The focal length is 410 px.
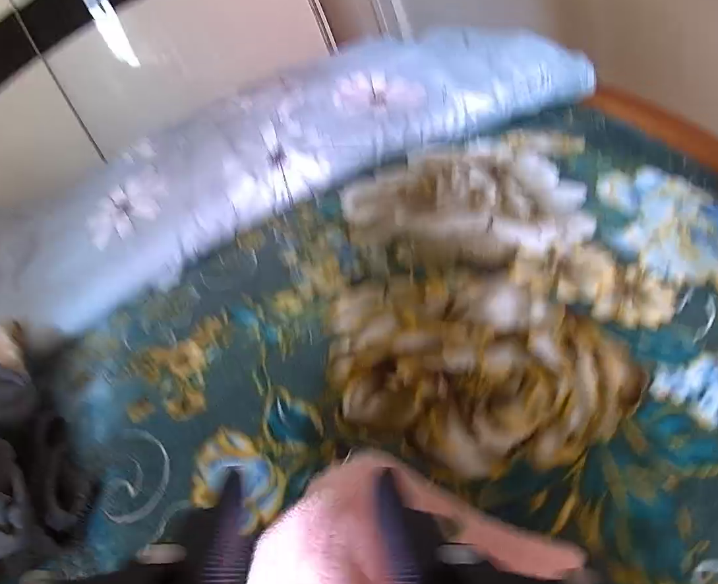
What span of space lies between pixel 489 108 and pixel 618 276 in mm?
350

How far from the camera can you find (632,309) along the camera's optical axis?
0.903ft

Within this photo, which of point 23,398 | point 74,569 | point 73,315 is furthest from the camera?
point 73,315

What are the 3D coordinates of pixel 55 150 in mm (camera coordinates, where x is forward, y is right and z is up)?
(1211, -1152, 636)

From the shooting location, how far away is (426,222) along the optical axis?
1.356 feet

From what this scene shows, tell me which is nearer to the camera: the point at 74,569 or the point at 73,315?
the point at 74,569

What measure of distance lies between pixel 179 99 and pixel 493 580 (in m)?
1.716

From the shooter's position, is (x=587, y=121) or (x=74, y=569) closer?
(x=74, y=569)

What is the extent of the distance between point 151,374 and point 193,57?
4.771 ft

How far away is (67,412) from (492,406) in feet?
1.404

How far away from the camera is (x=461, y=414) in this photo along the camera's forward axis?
0.250 metres

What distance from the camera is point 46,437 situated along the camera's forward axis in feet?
0.910

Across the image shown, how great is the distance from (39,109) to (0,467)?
5.094 ft

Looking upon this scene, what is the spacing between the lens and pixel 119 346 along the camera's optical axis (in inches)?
16.07

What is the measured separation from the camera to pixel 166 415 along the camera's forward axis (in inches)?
12.30

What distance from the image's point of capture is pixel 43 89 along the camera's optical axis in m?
1.061

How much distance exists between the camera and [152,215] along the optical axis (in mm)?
503

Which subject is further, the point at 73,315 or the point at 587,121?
the point at 587,121

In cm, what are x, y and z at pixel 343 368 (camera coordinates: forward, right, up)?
(30.1, -1.1, -5.7)

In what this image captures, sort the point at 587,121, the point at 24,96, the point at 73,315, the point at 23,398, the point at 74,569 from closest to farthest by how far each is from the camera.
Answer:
the point at 74,569 < the point at 23,398 < the point at 73,315 < the point at 587,121 < the point at 24,96

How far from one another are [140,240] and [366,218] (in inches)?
11.44

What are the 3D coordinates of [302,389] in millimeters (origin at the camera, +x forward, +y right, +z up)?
(297, -42, -73)

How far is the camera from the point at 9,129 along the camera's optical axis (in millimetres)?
1052
